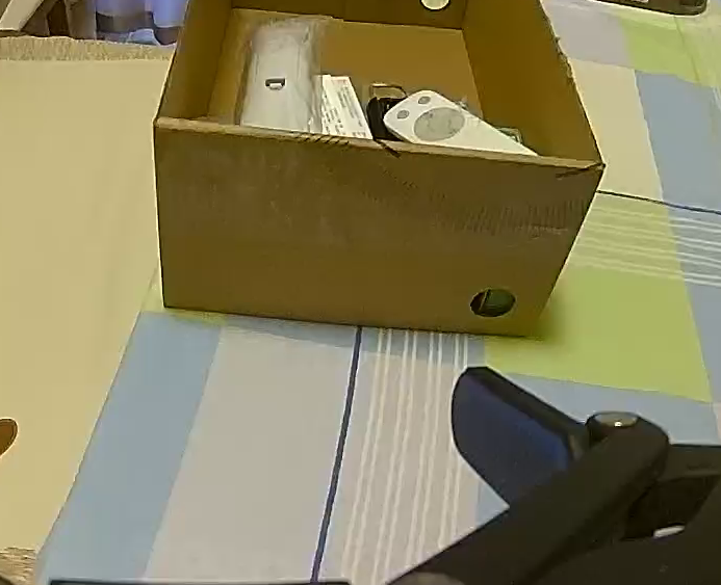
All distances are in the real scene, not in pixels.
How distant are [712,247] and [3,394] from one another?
1.982ft

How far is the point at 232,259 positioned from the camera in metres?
0.391

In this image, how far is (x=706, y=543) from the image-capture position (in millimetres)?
71

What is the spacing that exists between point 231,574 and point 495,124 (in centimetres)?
35.3

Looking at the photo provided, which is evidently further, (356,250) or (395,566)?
(356,250)

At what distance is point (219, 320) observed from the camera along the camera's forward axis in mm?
425

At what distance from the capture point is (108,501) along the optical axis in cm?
34.6

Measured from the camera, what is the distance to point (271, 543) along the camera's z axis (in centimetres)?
34.7

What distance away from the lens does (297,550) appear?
0.347 meters

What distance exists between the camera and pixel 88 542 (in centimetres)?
33.0

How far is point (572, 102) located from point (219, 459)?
0.840 ft

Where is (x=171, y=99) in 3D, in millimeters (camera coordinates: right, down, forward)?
(-92, -95, 365)

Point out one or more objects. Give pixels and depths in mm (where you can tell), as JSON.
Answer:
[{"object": "open cardboard box", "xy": [376, 239], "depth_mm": 380}, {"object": "white remote", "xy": [438, 125]}]

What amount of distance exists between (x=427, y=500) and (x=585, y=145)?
7.41 inches

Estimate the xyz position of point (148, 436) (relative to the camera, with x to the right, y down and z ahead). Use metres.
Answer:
(-0.103, 0.074, 0.372)

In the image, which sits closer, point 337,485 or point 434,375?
point 337,485

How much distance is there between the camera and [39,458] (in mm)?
607
